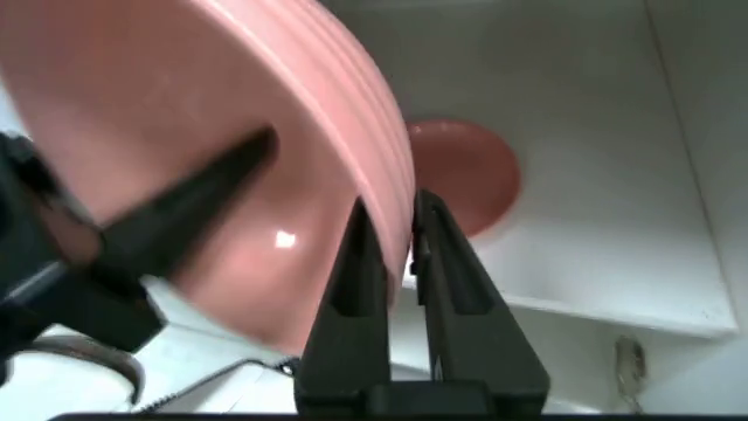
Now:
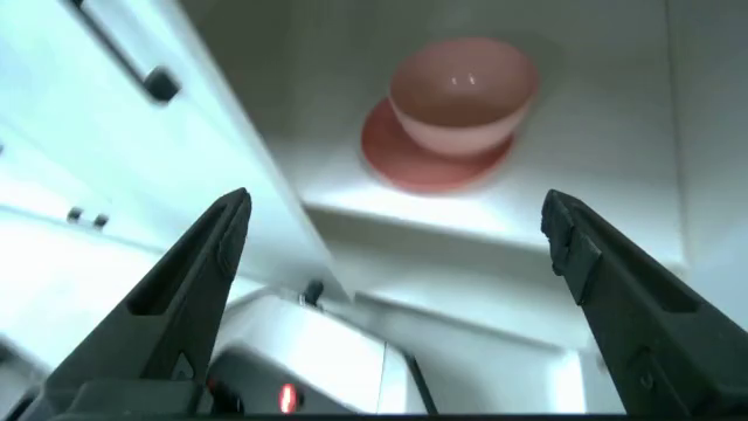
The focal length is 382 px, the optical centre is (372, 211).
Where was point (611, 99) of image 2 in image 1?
[619, 142]
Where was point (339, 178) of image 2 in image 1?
hidden
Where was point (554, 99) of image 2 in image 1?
[556, 144]
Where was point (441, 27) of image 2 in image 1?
[425, 69]
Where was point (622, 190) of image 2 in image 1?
[648, 245]
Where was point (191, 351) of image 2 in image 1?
on the gripper
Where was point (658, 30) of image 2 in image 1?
[656, 68]
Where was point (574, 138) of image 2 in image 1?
[584, 186]
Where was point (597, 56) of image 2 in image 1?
[596, 96]
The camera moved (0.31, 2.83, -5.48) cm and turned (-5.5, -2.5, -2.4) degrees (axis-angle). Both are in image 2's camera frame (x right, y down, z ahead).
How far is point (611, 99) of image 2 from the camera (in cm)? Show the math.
Same point in image 1: (619, 142)
Lens distortion: small
Corrected for the turn = (619, 142) rotated by (5.5, 2.5, 2.4) degrees = (653, 112)
Shift in x = 653 - 611 = 42 px
Pixels from centre = 653 - 372 = 281 px
Depth = (focal length * move right - pixels from centre * move ahead) / shift = (382 * 0.31 - 281 * (-5.48)) / 42 = (118.42 - (-1539.88)) / 42 = 1658.3 / 42 = 39.5 cm
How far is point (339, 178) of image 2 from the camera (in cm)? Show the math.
Same point in image 1: hidden, so can't triangulate
Depth ≈ 43.0 cm
